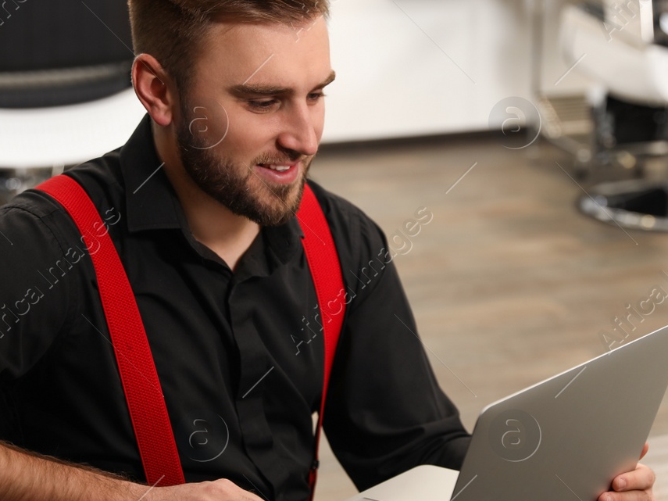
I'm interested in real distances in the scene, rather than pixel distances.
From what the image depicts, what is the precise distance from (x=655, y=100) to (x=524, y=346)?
1.36 m

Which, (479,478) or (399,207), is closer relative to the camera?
(479,478)

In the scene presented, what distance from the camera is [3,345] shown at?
1341 mm

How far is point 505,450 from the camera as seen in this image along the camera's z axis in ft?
3.74

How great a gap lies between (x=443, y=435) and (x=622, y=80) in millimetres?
3060

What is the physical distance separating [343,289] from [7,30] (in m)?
2.11

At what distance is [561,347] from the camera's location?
3.45 meters

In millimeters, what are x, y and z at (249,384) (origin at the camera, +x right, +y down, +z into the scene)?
(-94, 150, 1492)

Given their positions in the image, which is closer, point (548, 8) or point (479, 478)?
point (479, 478)

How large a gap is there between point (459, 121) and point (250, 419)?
14.0 ft

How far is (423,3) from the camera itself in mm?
5482

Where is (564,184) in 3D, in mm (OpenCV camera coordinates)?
(868, -250, 5034)

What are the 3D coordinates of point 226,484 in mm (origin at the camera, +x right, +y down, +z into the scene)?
(-103, 224, 1280)

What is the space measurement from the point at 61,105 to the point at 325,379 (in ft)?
7.19

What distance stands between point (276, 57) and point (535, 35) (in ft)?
14.5

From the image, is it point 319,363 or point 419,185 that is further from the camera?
point 419,185

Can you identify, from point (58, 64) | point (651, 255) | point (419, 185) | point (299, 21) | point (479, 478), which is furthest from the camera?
point (419, 185)

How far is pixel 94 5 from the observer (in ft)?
11.5

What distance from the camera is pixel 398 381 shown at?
63.9 inches

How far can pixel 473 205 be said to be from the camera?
15.6 feet

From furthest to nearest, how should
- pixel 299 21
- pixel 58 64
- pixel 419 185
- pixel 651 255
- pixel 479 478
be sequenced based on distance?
pixel 419 185 → pixel 651 255 → pixel 58 64 → pixel 299 21 → pixel 479 478

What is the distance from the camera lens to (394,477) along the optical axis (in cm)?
154

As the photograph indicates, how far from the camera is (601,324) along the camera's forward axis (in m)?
3.61
